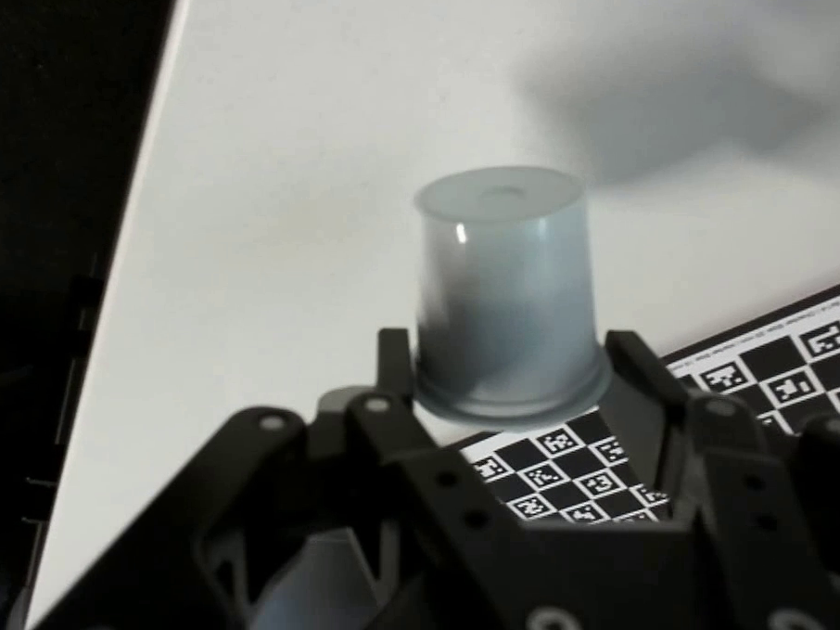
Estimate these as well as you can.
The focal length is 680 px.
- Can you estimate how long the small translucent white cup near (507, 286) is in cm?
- Looks like 6.1 cm.
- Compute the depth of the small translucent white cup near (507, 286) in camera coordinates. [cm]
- It's 13.8 cm away.
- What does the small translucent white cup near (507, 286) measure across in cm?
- Looks like 3.8 cm.
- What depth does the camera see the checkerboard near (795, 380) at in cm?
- Estimated at 28.8 cm.
